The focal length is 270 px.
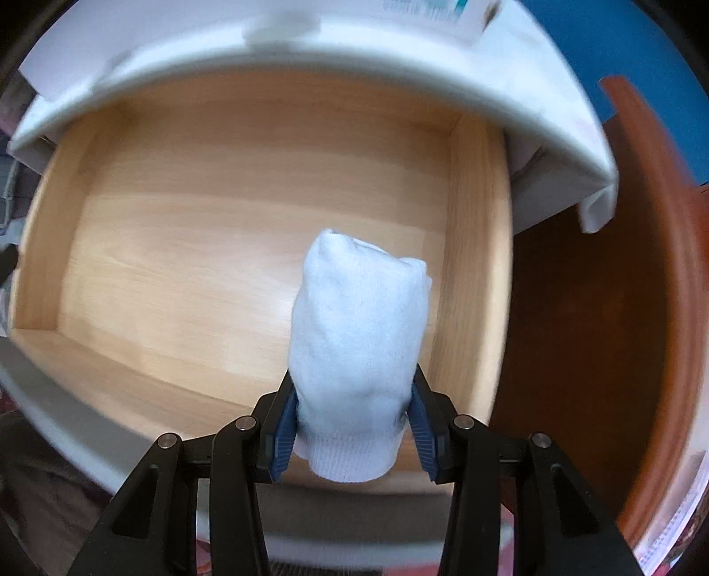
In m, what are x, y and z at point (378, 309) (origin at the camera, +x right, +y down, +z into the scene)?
(0.008, 0.002, 0.088)

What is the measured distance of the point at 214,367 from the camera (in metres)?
0.197

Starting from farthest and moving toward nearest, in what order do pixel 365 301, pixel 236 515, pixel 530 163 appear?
pixel 530 163 → pixel 365 301 → pixel 236 515

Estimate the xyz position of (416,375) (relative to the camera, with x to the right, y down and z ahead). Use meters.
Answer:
(0.025, 0.029, 0.104)

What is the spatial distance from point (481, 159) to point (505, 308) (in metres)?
0.114

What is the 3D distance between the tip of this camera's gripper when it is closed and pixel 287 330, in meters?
0.092

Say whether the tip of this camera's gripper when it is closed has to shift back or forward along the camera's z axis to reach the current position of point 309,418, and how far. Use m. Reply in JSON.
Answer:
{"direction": "back", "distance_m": 0.036}

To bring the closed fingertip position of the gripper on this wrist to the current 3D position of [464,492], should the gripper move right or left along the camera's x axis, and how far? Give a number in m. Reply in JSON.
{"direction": "right", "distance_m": 0.025}

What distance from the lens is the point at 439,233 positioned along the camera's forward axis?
22.2 cm

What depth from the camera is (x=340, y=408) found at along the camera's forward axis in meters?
0.090

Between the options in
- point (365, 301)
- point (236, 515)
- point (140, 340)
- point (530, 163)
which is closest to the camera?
point (236, 515)

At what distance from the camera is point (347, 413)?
0.091 m

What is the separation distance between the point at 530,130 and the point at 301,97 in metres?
0.224

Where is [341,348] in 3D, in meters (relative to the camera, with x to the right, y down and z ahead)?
(-0.004, 0.015, 0.088)

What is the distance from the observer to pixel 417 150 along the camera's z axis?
227mm

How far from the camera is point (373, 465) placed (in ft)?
0.316

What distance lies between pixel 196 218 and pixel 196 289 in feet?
0.212

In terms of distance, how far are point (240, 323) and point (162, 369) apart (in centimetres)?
8.9

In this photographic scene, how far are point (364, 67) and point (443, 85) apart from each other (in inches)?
1.31

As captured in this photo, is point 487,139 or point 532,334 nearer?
point 487,139

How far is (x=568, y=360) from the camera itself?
186 millimetres

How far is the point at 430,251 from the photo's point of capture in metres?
0.220

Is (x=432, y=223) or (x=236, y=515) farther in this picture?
(x=432, y=223)

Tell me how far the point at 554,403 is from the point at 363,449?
213mm

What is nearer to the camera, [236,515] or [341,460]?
[236,515]

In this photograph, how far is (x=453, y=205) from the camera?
0.706 feet

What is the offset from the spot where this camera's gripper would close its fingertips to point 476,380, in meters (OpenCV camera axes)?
(0.070, 0.008, 0.012)
